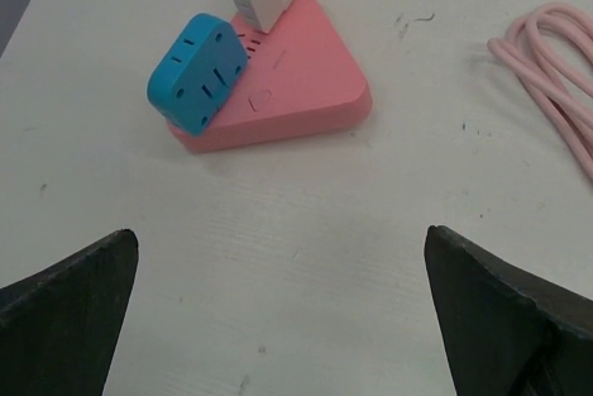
Would nudging the pink triangular socket at pixel (302, 86) leftward in the camera's view give it more room from the blue plug at pixel (192, 81)?
Answer:
No.
Which side of the blue plug at pixel (192, 81) would you tap to send it toward the middle of the picture, left or right?
Answer:
Left.
